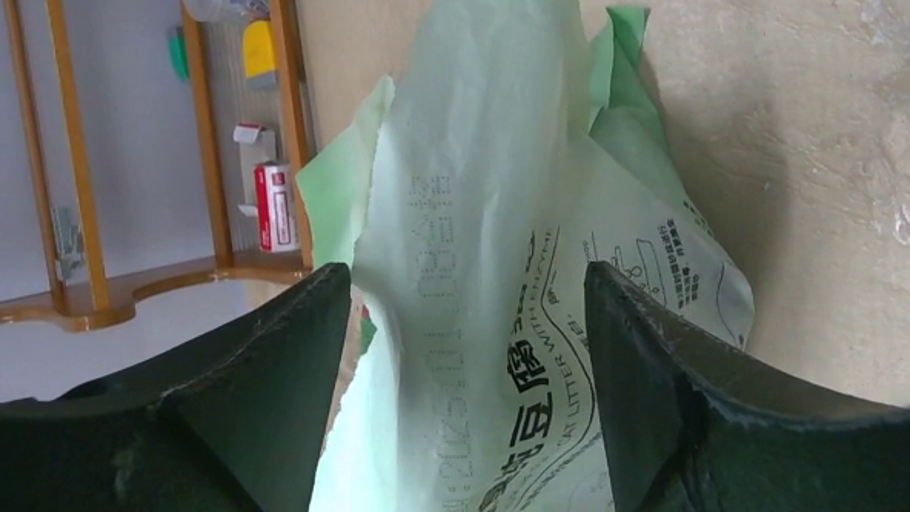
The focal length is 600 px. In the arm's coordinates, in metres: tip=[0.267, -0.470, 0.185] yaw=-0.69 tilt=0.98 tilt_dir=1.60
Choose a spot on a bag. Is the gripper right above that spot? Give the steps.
Bag: at (492, 262)
Spot straight below the gripper: (553, 247)
Gap right in the image ≈ 0.019 m (measured in the arm's xy plane; from this camera angle, the point appears left of the landing spot)
Gap up in the image ≈ 0.010 m (measured in the arm's xy plane; from this camera angle, the point appears below the landing spot)
Image right, in the arm's axes = (cos(yaw), sin(yaw)) = (cos(-0.69), sin(-0.69)) = (0.771, -0.637)
Image up, in the arm's axes = (-sin(yaw), cos(yaw)) = (0.637, 0.771)
Move = gap right · image right + gap up · image up = 0.019 · (0.771, -0.637) + 0.010 · (0.637, 0.771) = (0.021, -0.004) m
Target = tip + move = (0.267, -0.470) + (0.021, -0.004) = (0.288, -0.474) m
Length of the move = √(0.021² + (-0.004)²) = 0.021 m
Lined up (within 0.02 m)? 0.021 ≥ 0.02, so no
